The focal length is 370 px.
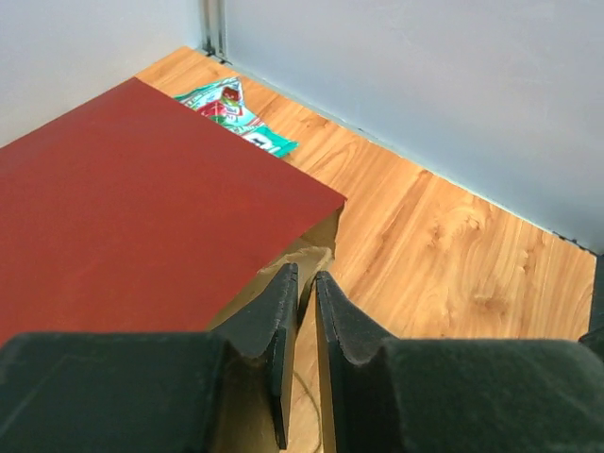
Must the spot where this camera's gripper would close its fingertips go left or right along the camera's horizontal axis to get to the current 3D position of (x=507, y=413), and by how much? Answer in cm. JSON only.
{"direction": "right", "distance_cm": 1.7}

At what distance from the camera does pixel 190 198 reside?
33.2cm

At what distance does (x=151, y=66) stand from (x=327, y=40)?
0.279 m

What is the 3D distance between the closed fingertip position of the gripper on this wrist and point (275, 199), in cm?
20.1

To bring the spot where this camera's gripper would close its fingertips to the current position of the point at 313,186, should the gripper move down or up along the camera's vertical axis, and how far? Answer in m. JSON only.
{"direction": "up", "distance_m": 0.061}

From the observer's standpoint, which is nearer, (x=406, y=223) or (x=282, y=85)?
(x=406, y=223)

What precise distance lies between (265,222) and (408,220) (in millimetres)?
228

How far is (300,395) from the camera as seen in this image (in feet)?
1.126

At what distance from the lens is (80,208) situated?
0.316 metres

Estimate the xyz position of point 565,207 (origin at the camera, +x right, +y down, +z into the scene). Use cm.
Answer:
(38.3, -3.4, 54.0)

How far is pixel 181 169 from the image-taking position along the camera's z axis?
1.149 ft

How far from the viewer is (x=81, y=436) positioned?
0.029m

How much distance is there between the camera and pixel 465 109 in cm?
52.1

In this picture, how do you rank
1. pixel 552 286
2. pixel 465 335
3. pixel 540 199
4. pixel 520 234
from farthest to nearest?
1. pixel 540 199
2. pixel 520 234
3. pixel 552 286
4. pixel 465 335

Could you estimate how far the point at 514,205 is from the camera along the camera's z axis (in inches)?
22.83

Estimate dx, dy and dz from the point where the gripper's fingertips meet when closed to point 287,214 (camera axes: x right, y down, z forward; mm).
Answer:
(-18, -32, 184)

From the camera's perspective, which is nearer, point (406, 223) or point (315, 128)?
point (406, 223)

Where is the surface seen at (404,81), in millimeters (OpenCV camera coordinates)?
(142, -218, 540)

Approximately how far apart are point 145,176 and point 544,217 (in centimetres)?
56.7

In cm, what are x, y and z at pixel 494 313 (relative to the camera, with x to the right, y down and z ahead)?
(21.6, 9.7, 42.2)

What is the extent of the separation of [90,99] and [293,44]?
12.46 inches

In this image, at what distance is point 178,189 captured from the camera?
33.6 cm

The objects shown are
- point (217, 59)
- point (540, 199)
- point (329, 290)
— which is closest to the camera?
point (329, 290)

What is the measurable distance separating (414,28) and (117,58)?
0.414 metres

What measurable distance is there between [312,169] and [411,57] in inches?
8.24

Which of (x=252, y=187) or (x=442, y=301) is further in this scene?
(x=442, y=301)

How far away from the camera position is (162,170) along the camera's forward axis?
34.7cm
